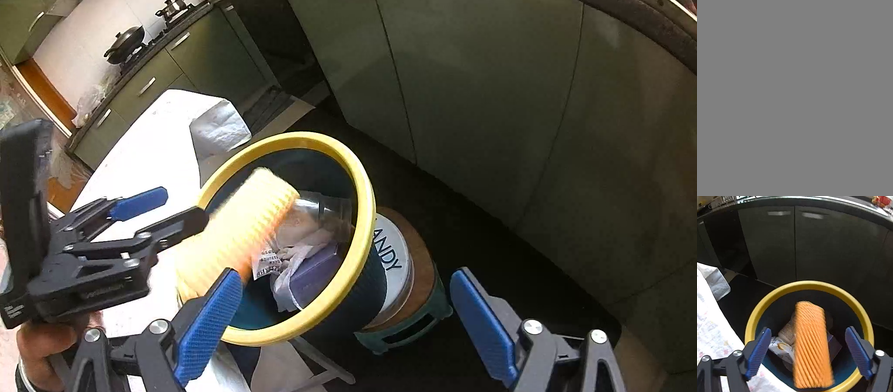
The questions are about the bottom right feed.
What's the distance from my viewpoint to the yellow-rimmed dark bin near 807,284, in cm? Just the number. 25
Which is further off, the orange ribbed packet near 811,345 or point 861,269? point 861,269
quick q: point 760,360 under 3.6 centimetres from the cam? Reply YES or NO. NO
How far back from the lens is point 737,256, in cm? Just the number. 93
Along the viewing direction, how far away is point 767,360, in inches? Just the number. 8
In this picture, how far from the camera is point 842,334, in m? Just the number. 0.26
